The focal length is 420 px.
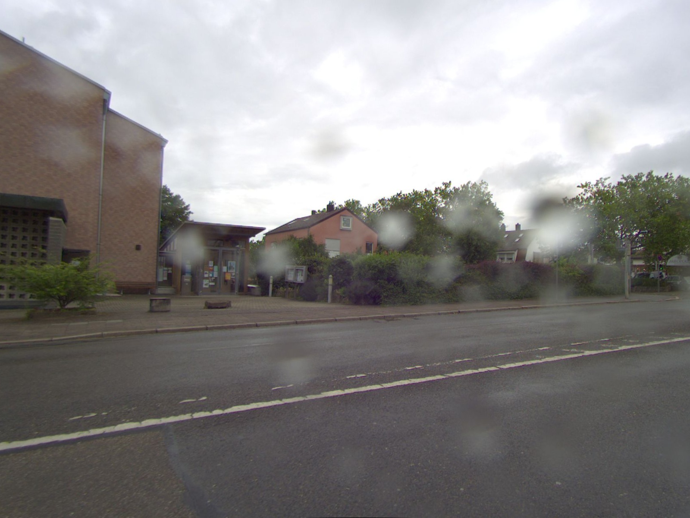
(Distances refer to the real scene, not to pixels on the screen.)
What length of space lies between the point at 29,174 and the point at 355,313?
55.2 ft

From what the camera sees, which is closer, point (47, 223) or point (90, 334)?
point (90, 334)

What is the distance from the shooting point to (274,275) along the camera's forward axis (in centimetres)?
2547

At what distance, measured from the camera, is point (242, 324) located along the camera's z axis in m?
11.1

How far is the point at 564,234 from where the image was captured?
44.5 m

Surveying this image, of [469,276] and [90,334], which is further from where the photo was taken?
[469,276]

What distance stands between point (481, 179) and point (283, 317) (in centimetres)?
5688

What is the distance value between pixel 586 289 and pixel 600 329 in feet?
57.8

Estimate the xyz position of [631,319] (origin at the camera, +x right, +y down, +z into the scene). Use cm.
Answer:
(818, 165, 1179)

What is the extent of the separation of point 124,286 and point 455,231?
29.8 metres

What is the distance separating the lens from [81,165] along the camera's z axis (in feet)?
68.2

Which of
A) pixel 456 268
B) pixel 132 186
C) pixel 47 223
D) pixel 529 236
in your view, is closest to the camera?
pixel 47 223

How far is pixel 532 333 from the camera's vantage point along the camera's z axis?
8822 mm

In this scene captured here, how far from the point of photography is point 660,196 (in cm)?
4138

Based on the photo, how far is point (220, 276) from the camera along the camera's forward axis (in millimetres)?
25326

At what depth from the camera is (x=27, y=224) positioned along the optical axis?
1677cm

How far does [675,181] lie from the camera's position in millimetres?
43046

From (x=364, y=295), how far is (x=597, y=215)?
122 ft

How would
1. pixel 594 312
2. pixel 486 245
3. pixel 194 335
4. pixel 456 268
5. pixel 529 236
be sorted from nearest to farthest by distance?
pixel 194 335 < pixel 594 312 < pixel 456 268 < pixel 486 245 < pixel 529 236

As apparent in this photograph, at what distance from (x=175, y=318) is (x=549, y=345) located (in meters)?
9.24

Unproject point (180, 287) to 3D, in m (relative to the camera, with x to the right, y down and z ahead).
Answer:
(-9.17, 1.56, 24.10)

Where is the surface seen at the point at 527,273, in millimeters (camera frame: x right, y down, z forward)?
(9476, 724, 21664)

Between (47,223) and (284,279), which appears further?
(284,279)
